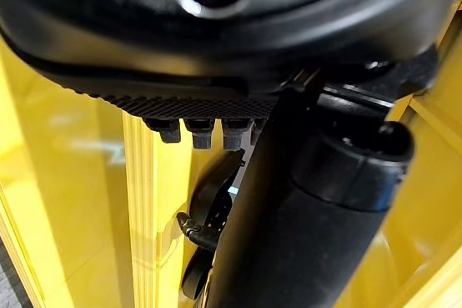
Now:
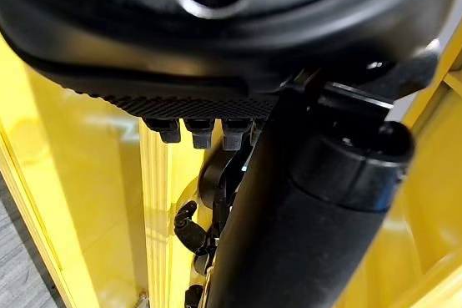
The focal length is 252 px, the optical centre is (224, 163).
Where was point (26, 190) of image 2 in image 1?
[8, 216]
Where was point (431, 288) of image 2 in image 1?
[409, 300]
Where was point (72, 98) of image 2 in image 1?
[58, 122]
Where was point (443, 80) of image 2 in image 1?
[409, 105]
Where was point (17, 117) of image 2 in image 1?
[2, 143]
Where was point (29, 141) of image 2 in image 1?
[13, 166]
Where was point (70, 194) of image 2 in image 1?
[54, 218]
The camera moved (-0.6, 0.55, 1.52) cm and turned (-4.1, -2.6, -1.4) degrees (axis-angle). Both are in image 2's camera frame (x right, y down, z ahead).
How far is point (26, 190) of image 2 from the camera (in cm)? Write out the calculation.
Same point in image 1: (8, 216)
Lens distortion: small
With the camera's turn undone = (8, 216) rotated by (4.1, 2.6, 1.4) degrees = (28, 191)
Disparity in x = 28 − 26 = 2 px, too small to triangulate
Depth by eye ≈ 63.5 cm
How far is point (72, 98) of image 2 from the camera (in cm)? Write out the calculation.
Same point in image 1: (58, 122)
Lens distortion: small
With the camera's turn undone = (58, 122) rotated by (4.1, 2.6, 1.4) degrees = (73, 101)
Disparity in y = 101 − 98 = 3 px, too small to triangulate
Depth by eye ≈ 63.8 cm
